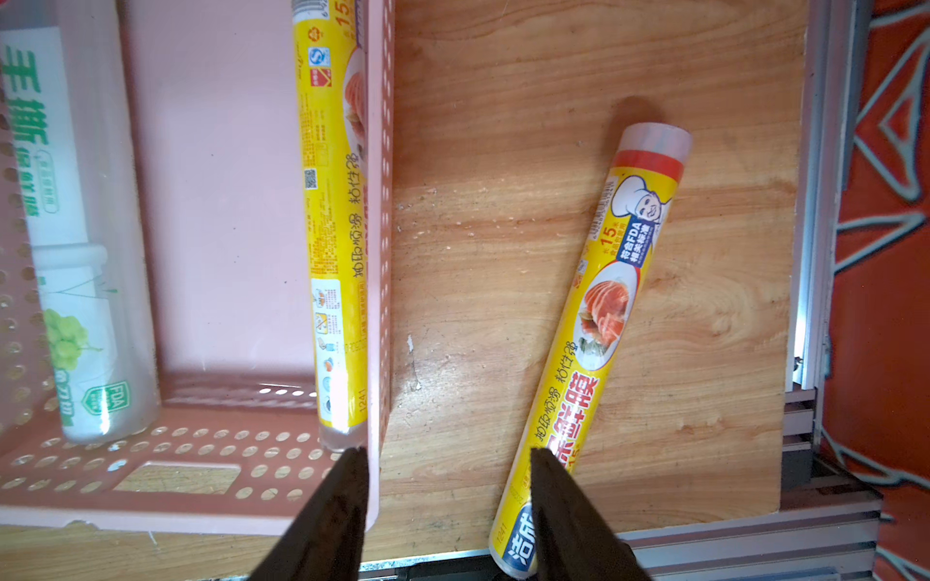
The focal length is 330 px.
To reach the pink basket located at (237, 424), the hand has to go left.
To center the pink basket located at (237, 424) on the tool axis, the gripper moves 0.164 metres to the left and 0.106 metres down.
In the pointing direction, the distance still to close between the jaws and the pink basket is 0.109 metres.
